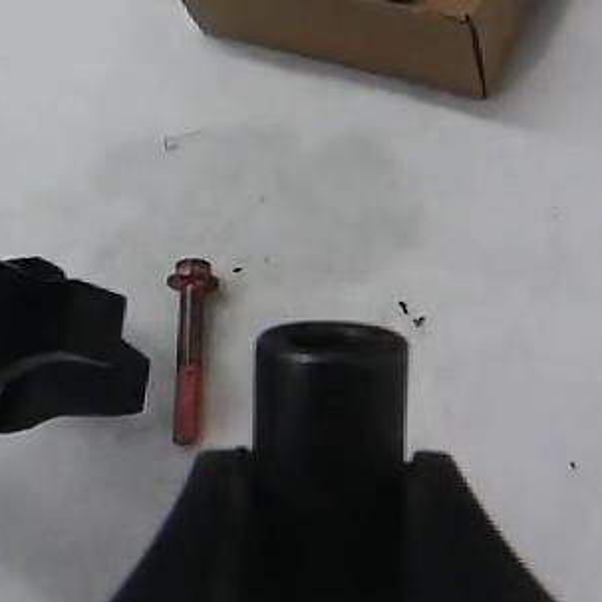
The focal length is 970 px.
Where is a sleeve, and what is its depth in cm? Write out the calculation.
Position in the image: (330, 394)
Opposite edges: (256, 483), (403, 489)
Apparent size = sqrt((403 - 256)**2 + (489 - 483)**2) = 147 px
Physical size ~ 1.6 cm
Distance = focal length * physical size / apparent size = 970 * 1.6 / 147 = 10.6 cm
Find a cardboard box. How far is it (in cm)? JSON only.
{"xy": [332, 18], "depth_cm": 41.2}
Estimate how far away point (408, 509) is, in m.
0.102
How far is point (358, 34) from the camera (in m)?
0.413
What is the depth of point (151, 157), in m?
0.446
